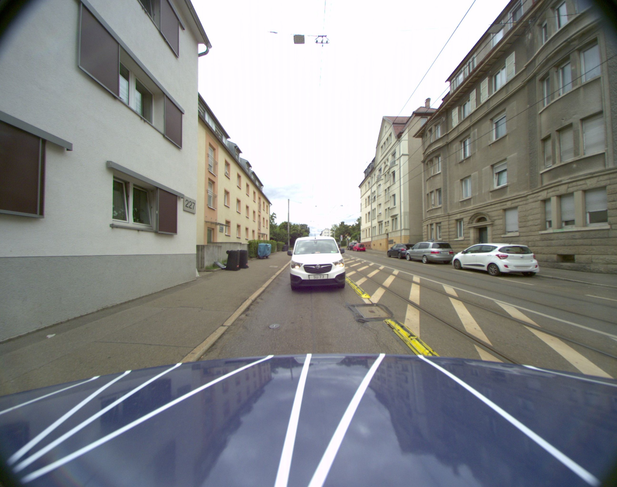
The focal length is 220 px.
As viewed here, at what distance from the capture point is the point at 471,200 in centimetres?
1657

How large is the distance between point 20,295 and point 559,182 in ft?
59.1

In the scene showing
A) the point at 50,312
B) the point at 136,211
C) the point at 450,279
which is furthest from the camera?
the point at 450,279

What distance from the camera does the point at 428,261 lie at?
1515cm

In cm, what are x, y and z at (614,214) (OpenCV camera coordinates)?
(1222, -126, 867)

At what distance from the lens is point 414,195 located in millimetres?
27856

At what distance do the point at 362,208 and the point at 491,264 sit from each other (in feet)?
132

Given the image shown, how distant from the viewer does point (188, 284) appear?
7.68 metres

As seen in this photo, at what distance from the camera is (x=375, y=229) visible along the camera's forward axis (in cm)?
4024

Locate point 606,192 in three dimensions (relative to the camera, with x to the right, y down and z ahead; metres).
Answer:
(12.15, -2.20, 8.85)

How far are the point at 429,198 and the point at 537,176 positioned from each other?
1017cm

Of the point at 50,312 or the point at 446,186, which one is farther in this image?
the point at 446,186

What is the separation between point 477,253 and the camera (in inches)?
421

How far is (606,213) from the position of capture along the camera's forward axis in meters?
8.87

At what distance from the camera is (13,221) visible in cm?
307

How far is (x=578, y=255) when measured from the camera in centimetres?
964

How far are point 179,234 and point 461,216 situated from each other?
65.4 ft

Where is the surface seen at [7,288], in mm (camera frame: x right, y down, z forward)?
(-4309, 612, 3086)

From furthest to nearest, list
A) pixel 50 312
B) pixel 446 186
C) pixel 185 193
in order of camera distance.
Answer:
pixel 446 186, pixel 185 193, pixel 50 312

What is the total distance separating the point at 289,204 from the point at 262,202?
13.9 meters

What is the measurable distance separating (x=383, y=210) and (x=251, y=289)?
31.4 metres

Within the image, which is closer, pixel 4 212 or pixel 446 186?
pixel 4 212

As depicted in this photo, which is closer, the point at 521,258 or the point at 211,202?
the point at 521,258
